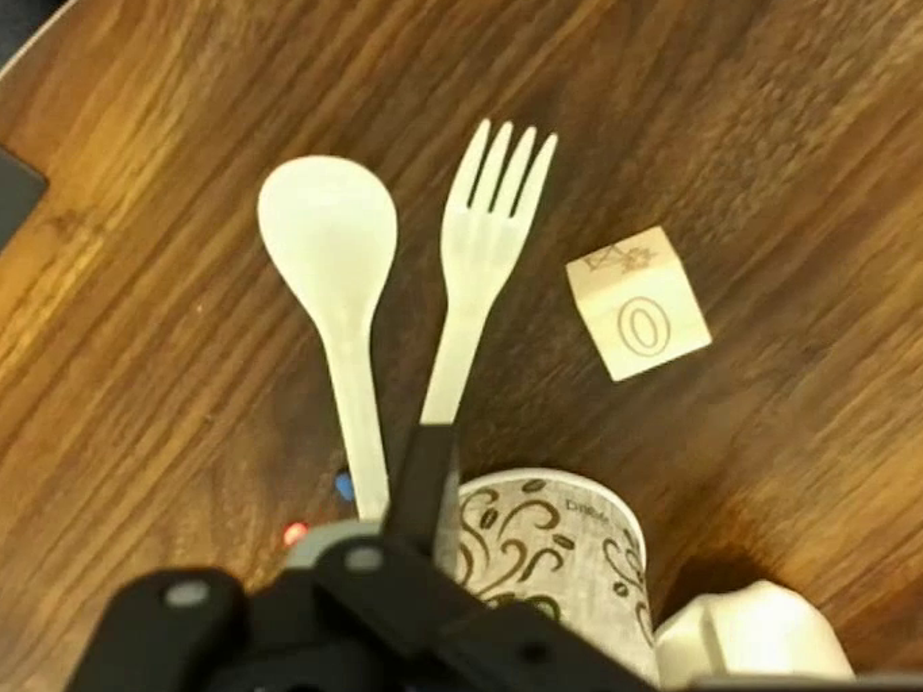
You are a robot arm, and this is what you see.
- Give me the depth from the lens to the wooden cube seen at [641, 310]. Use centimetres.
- 27.4 cm
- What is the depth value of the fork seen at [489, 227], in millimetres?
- 283 mm
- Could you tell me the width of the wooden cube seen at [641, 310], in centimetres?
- 3.1 cm
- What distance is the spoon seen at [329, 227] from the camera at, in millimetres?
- 274 mm
